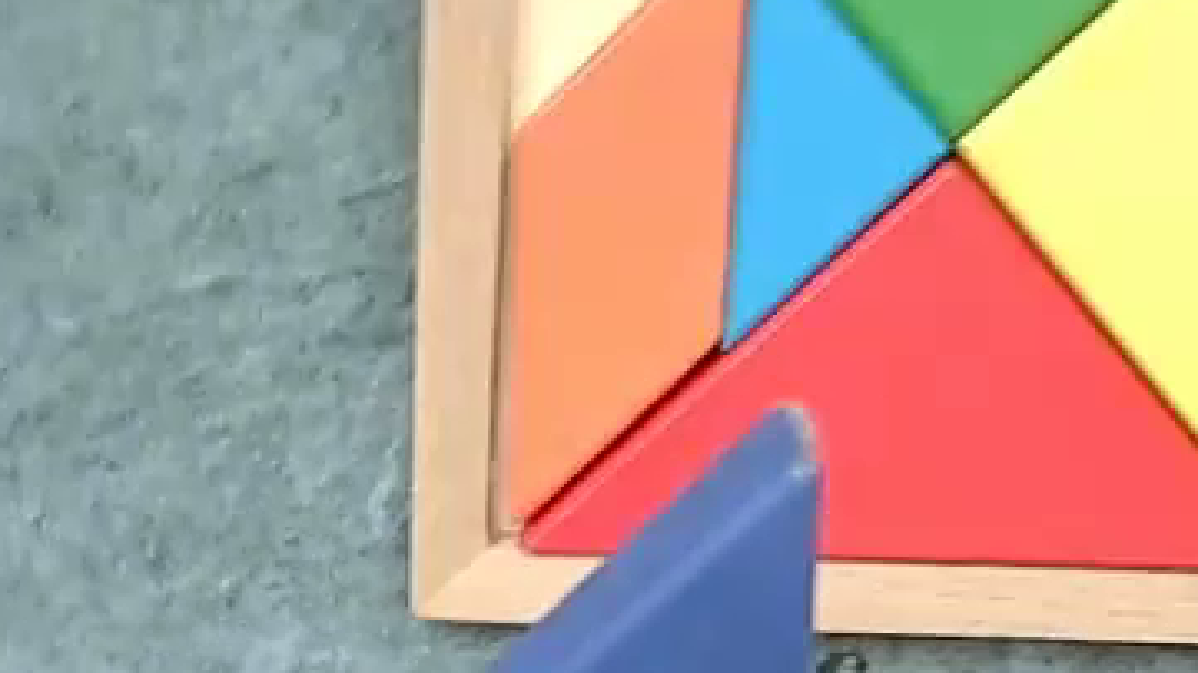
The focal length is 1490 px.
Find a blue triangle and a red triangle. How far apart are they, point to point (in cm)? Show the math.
Blue triangle: at (837, 140), depth: about 17.5 cm
Red triangle: at (993, 432), depth: about 18.3 cm
Offset across the image: about 4.0 cm
Depth offset = 18.3 - 17.5 = 0.8 cm
Distance = sqrt(offset across the image^2 + depth offset^2) = sqrt(4.0^2 + 0.8^2) = 4.1 cm
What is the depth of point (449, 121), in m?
0.179
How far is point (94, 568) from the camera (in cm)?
20.5
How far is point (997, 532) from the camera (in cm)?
18.6
